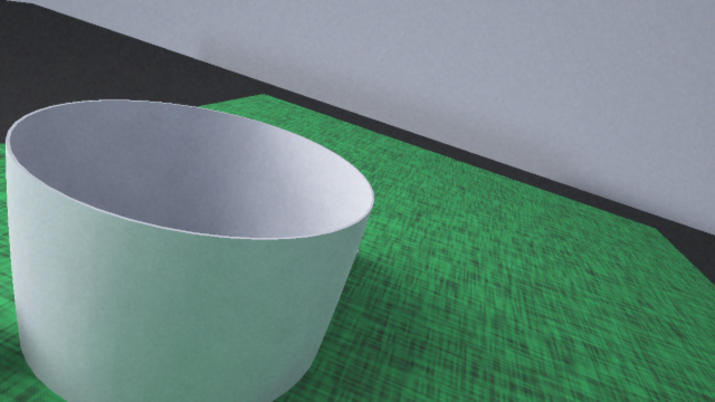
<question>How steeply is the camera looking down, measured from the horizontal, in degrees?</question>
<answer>21°</answer>
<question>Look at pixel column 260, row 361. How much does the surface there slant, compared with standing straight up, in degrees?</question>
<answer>3°</answer>
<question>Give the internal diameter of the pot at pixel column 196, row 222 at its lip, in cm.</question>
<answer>20.6 cm</answer>
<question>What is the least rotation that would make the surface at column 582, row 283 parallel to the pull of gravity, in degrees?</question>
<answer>90°</answer>
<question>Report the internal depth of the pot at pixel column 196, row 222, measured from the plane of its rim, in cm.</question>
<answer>12.0 cm</answer>
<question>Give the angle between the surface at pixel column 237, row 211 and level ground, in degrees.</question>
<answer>86°</answer>
